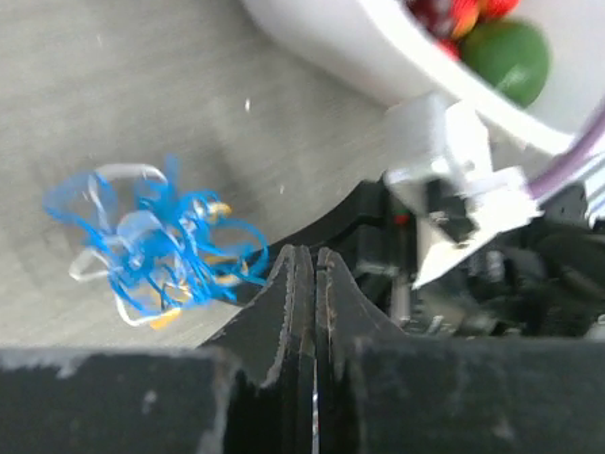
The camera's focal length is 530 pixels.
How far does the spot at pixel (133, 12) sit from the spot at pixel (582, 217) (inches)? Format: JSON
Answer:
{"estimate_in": 20.0}
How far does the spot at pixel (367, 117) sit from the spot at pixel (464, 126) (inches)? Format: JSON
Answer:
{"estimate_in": 7.8}
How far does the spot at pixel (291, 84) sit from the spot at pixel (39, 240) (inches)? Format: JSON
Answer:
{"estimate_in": 7.2}
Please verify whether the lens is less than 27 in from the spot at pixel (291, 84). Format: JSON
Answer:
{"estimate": true}
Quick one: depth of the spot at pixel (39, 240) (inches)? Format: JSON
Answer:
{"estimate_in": 11.4}
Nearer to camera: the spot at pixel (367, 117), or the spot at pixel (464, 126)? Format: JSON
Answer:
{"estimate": "spot at pixel (464, 126)"}
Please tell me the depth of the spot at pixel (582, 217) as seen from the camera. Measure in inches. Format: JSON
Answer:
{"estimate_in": 22.7}
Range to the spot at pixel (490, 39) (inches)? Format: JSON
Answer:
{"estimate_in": 13.5}
